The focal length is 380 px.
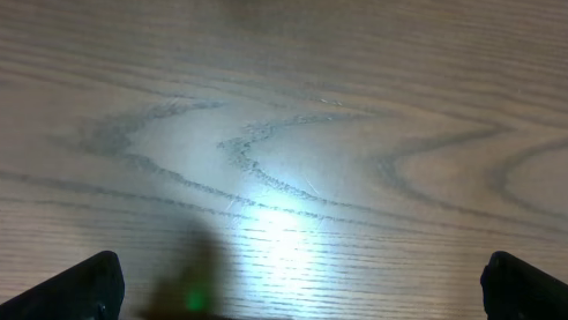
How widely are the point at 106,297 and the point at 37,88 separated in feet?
0.698

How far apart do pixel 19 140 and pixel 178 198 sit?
11.3 centimetres

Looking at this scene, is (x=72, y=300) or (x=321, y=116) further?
(x=321, y=116)

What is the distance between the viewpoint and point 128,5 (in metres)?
0.238

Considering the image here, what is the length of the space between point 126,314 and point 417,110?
0.280 m

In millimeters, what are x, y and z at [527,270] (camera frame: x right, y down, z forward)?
(52, 24, 79)

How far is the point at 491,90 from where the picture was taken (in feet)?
0.887

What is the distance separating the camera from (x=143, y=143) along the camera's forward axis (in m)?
0.268

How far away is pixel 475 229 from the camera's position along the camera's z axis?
30.8cm

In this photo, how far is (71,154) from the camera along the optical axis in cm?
26.7

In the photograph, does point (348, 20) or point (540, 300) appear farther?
point (348, 20)

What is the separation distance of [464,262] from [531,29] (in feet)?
0.634

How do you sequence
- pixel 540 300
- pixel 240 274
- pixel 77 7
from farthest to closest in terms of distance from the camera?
pixel 240 274
pixel 77 7
pixel 540 300

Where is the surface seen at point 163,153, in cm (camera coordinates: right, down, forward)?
(-8.6, -0.5, 27.1)

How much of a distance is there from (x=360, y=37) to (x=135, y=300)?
0.875ft

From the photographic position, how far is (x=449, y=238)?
1.014 ft

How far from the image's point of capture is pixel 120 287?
0.102m

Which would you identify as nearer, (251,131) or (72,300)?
(72,300)

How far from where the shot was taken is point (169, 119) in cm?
26.3

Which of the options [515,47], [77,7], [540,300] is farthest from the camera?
[515,47]

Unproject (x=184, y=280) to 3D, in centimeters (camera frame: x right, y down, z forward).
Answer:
(-7.9, 9.5, 30.5)

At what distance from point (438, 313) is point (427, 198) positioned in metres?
0.115

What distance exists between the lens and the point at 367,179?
0.287 m
